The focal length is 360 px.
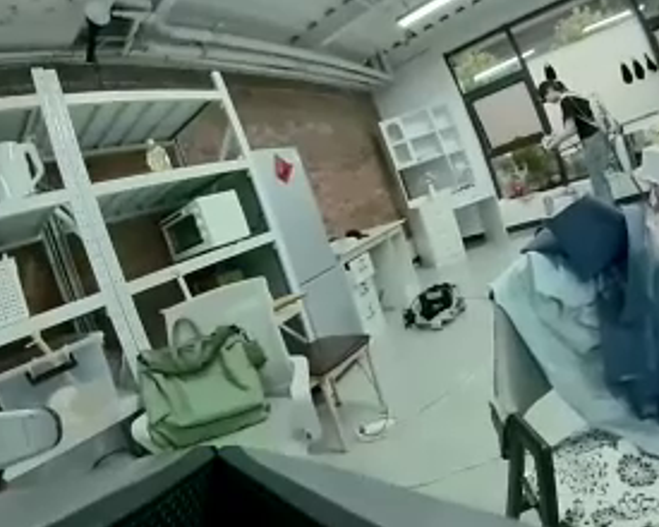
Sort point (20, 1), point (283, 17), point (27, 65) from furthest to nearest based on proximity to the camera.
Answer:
point (283, 17), point (27, 65), point (20, 1)

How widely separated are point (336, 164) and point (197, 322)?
116.60 inches

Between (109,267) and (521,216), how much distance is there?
445.5cm

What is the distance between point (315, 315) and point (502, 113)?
3896 mm

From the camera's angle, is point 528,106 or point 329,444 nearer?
point 329,444

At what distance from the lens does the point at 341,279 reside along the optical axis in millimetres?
2499

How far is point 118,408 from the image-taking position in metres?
1.081

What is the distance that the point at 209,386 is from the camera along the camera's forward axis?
1152mm

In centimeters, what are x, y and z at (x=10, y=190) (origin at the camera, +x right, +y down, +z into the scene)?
(-112.0, -28.3, 96.5)

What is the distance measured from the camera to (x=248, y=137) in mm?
2941

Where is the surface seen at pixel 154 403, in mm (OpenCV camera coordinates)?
(-567, 480, 1068)

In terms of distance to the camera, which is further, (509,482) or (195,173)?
(195,173)

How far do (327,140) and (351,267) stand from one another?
1843 millimetres

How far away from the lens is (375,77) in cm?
450.1

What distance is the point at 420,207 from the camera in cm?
420.2

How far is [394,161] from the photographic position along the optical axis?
4584 mm

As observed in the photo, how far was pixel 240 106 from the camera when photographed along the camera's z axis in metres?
2.953

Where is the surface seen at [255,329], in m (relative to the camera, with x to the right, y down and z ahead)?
(-0.262, 0.240, 1.282)

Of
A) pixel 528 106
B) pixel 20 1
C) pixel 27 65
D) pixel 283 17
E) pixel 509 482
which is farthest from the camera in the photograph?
pixel 528 106

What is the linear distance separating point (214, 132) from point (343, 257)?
4.512ft

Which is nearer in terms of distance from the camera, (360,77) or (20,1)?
(20,1)

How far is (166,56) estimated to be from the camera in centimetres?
216.8

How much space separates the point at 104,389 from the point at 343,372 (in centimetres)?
157.0
